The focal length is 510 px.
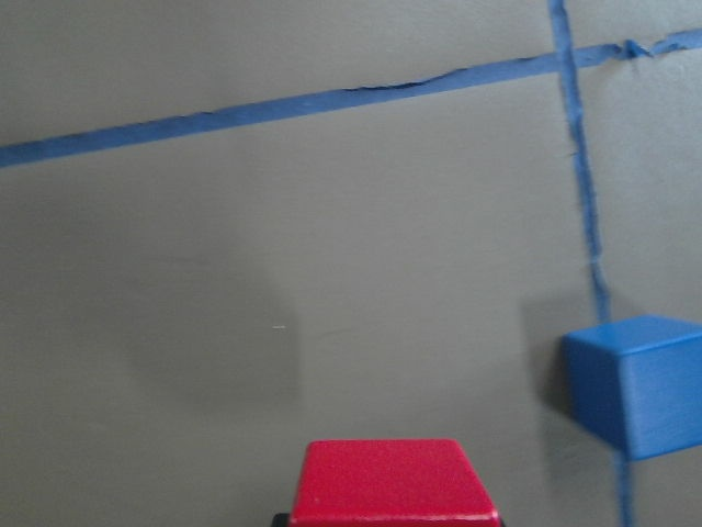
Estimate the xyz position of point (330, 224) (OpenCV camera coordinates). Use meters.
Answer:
(-0.010, -0.021, 0.253)

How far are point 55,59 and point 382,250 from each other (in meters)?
0.179

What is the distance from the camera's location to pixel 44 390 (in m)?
0.244

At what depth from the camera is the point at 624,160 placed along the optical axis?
264 millimetres

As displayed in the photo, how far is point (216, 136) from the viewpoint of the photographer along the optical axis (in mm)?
246

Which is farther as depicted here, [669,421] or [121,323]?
[121,323]

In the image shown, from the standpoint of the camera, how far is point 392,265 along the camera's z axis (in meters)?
0.256

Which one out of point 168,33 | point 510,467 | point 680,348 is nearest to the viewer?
point 680,348

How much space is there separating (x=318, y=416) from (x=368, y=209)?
4.21 inches

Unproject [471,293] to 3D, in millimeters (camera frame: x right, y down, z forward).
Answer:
(61, 14, 260)

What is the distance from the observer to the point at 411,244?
0.257 m

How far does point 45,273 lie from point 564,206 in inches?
10.15

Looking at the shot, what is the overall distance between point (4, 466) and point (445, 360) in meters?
0.221

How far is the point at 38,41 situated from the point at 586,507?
1.176ft

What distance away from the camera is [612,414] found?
0.764ft

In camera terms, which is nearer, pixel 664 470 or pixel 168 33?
pixel 168 33

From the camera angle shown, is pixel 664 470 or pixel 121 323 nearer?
pixel 121 323

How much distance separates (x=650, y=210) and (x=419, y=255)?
125 mm

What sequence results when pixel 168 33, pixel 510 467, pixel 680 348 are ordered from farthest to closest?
pixel 510 467 > pixel 168 33 > pixel 680 348

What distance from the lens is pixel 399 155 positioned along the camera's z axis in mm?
254

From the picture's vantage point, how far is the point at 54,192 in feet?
0.788

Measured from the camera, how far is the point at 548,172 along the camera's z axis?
0.261m

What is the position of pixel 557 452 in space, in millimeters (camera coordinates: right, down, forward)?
(108, 98, 267)
